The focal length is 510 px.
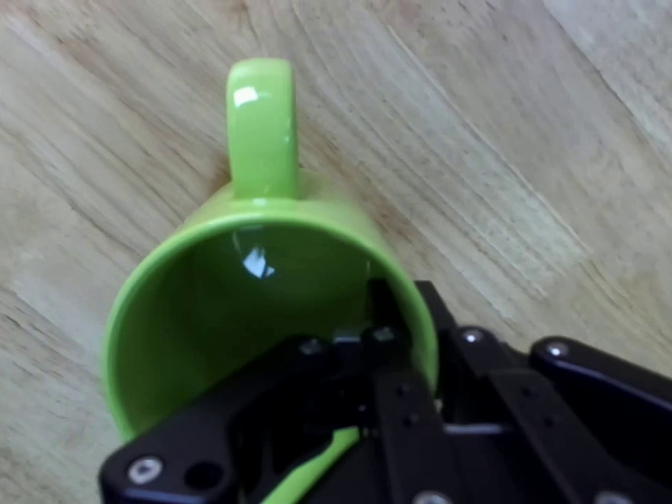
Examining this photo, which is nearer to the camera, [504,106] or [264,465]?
[264,465]

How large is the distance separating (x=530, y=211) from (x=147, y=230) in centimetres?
17.8

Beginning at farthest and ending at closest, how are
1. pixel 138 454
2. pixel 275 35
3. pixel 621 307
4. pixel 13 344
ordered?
pixel 621 307 → pixel 13 344 → pixel 275 35 → pixel 138 454

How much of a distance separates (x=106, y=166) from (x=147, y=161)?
0.018 metres

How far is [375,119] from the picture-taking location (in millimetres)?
227

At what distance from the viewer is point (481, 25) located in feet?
0.727

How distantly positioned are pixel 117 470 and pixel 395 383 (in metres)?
0.051

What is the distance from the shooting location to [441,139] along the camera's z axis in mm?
232

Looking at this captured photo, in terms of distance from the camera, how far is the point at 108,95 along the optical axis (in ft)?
0.706

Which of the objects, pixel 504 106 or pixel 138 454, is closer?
pixel 138 454

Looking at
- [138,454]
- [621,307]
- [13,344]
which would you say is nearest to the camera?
[138,454]

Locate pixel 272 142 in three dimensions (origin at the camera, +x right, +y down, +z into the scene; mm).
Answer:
(-17, -30, 139)

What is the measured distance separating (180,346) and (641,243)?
217mm

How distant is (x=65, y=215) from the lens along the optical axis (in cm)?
22.6

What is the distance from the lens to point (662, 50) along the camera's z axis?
0.758 feet

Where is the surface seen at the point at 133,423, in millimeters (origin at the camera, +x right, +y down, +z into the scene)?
(-53, 45, 131)

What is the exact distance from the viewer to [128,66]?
213 millimetres

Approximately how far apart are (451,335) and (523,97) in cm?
14.4

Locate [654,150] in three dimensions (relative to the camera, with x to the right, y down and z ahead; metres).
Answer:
(0.145, -0.046, 0.242)

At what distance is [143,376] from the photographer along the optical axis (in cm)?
14.3

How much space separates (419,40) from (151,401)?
0.177 meters

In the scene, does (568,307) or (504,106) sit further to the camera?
(568,307)

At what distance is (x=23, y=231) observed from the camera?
22.7cm
